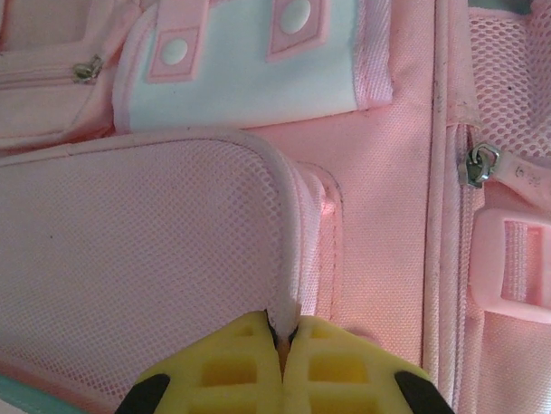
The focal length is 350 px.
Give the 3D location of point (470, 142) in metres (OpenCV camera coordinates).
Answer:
(0.077, -0.025, 0.138)

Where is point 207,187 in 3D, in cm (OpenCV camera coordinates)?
(-2.1, -0.6, 10.8)

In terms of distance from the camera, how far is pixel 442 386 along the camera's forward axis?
0.129 m

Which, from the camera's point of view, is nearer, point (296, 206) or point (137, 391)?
point (137, 391)

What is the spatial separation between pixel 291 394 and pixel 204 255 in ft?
0.191

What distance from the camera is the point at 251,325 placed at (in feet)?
0.277

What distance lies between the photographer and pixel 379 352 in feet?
0.230

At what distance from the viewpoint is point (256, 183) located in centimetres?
9.9

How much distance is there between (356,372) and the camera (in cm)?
6.9

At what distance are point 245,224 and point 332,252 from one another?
0.165 ft

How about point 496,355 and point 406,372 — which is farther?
point 496,355

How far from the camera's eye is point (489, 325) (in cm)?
13.4

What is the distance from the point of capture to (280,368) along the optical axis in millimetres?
67

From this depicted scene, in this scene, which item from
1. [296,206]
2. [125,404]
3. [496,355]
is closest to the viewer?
[125,404]

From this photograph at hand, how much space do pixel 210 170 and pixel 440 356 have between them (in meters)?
0.106

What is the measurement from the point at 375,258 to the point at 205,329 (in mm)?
70

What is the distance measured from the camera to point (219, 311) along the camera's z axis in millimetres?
105
